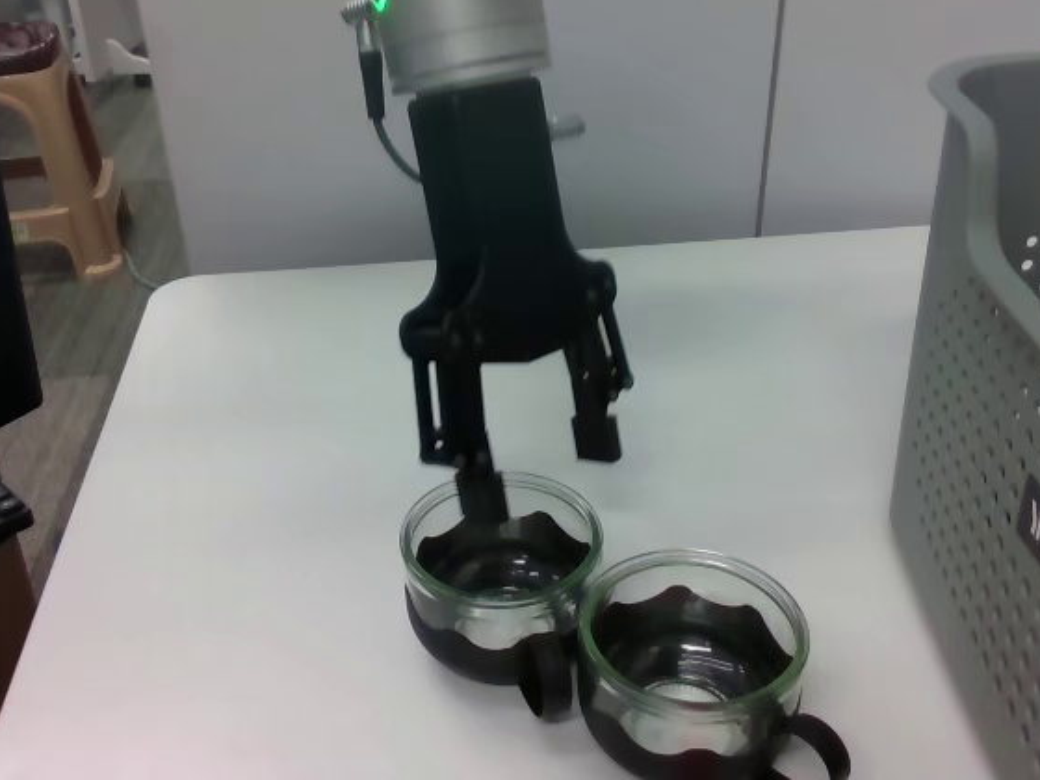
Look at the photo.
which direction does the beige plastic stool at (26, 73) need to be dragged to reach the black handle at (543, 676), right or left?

Right

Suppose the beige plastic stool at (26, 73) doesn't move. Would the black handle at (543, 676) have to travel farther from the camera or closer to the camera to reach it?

Farther

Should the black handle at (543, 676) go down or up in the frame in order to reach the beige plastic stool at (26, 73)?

Up

